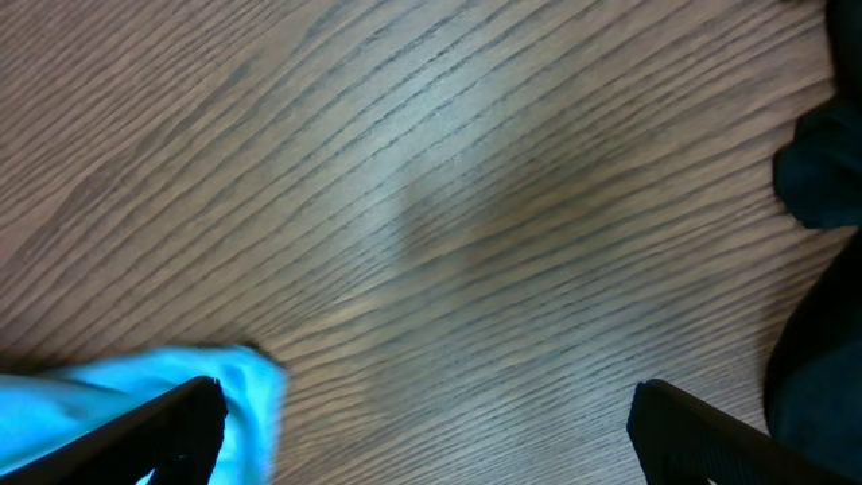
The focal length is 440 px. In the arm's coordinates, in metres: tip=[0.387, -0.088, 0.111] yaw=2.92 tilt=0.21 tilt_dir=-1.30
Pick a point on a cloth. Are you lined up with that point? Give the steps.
Cloth: at (58, 404)
Where the gripper would land: (453, 254)
Offset right in the image ≈ -0.210 m
Offset up in the image ≈ -0.087 m
Image right, in the arm's axes = (cos(yaw), sin(yaw)) = (cos(2.92), sin(2.92)) = (-0.976, 0.220)
Image up, in the arm's axes = (-sin(yaw), cos(yaw)) = (-0.220, -0.976)
Move = offset right × image right + offset up × image up = -0.210 × (-0.976, 0.220) + (-0.087) × (-0.220, -0.976) = (0.224, 0.039) m
Target = tip + move = (0.387, -0.088) + (0.224, 0.039) = (0.611, -0.049) m
Length of the move = √(0.224² + 0.039²) = 0.227 m
Lined up (within 0.02 m)? 0.227 ≥ 0.02, so no
